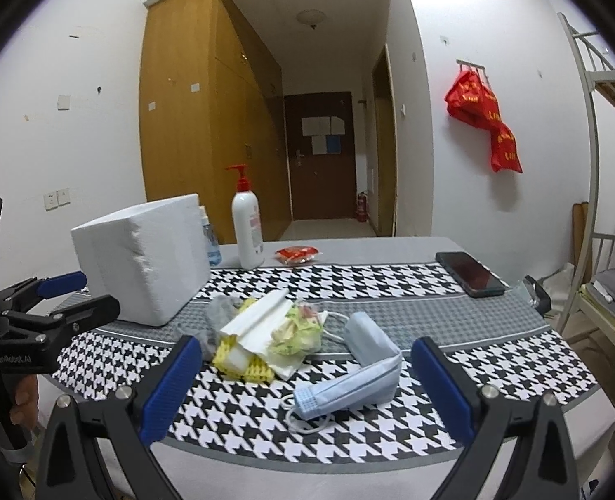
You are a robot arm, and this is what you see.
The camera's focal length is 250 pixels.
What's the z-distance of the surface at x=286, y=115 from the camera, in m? about 3.574 m
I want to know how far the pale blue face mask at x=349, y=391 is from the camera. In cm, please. about 16.4 cm
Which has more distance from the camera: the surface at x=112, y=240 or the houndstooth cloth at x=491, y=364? the surface at x=112, y=240
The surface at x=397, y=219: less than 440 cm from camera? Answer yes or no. yes
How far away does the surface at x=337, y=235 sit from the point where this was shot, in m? about 3.220 m
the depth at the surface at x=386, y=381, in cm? about 17.3 cm
